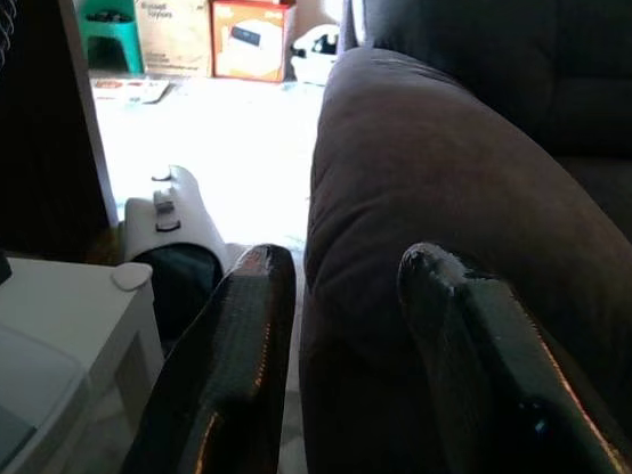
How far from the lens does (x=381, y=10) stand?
0.713 meters

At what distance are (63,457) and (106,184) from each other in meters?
0.695

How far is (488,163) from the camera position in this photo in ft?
1.064

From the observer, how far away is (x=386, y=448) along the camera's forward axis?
38.4cm

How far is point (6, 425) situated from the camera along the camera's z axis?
0.350 metres

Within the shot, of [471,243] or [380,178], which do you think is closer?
[471,243]

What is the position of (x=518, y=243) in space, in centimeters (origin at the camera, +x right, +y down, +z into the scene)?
(11.8, 0.3, 26.5)

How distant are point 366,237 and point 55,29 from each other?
0.819m

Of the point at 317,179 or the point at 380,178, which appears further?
the point at 317,179

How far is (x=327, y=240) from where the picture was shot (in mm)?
296

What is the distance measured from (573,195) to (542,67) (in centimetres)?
46.0

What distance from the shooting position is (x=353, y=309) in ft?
0.887

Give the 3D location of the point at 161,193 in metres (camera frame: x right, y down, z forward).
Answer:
(-0.317, -0.092, 0.950)

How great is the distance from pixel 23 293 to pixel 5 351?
148 millimetres

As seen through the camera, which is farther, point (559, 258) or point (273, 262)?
point (559, 258)

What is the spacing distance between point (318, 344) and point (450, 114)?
0.758ft

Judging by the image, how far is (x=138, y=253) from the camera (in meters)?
0.826

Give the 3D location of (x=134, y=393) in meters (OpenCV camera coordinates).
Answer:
(-0.253, 0.219, 0.647)

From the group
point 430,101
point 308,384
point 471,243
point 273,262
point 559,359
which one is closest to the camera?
point 559,359

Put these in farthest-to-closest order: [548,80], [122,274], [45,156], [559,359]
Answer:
1. [45,156]
2. [548,80]
3. [122,274]
4. [559,359]

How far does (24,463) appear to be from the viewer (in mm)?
342

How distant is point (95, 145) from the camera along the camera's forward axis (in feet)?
3.059

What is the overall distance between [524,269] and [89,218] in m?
0.983
